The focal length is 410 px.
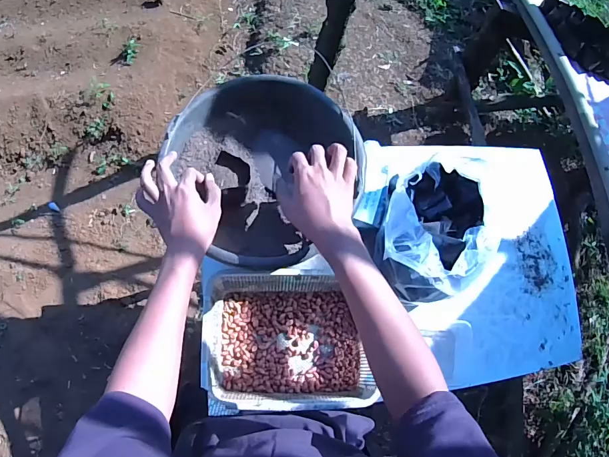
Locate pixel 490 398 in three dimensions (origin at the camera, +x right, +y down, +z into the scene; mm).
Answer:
(690, 562, 1263)

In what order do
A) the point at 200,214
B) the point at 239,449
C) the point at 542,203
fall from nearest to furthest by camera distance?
1. the point at 239,449
2. the point at 200,214
3. the point at 542,203

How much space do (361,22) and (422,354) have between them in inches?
69.72

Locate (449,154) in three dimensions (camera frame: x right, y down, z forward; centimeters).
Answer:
(26.5, -13.4, 70.2)

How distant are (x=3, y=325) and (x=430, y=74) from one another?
1.927 m

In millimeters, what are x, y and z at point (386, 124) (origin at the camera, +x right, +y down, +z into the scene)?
(351, -430, 1645)

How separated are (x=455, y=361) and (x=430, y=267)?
0.747 feet

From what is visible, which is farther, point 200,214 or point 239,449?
point 200,214

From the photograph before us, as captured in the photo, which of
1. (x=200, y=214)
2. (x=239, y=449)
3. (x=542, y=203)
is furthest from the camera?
(x=542, y=203)

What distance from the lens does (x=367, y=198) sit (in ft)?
2.400

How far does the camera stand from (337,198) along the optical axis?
492 mm

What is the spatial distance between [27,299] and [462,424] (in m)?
1.271

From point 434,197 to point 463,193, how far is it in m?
0.061

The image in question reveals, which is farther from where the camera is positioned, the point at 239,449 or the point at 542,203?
the point at 542,203

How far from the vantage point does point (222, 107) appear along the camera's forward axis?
2.114 feet

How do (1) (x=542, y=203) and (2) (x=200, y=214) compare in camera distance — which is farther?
(1) (x=542, y=203)

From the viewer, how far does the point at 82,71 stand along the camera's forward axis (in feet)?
4.682

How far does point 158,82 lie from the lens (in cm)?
146.0

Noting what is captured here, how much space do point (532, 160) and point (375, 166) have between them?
0.398 m

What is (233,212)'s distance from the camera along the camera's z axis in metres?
0.618

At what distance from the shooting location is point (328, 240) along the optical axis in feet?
1.528

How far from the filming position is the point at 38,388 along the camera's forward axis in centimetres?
99.8

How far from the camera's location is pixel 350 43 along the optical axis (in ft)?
5.626
